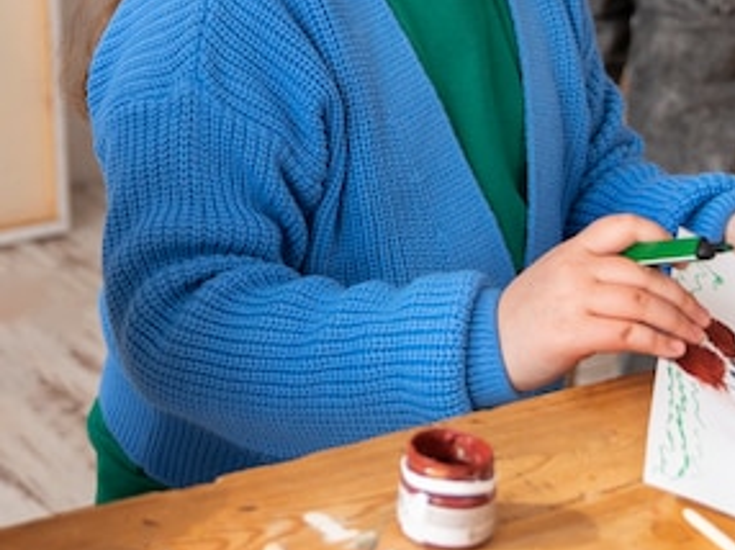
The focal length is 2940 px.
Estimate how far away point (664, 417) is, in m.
1.385
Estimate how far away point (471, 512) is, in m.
1.234
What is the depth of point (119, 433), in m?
1.711
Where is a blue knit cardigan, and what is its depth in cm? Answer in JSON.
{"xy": [327, 183], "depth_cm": 160.2}
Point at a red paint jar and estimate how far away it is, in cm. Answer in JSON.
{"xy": [445, 489], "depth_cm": 123.1}
